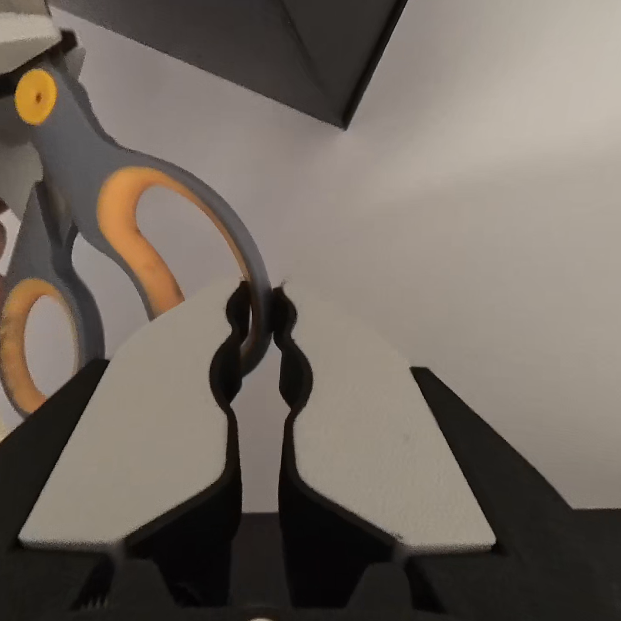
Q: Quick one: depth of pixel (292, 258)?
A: About 36.4 centimetres.
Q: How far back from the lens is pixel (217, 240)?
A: About 37.5 centimetres.
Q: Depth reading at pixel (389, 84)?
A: About 33.9 centimetres.
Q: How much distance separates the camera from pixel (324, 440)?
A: About 7.8 centimetres.
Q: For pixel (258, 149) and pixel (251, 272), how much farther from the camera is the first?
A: About 23.6 centimetres.
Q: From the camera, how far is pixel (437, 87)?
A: About 33.3 centimetres.
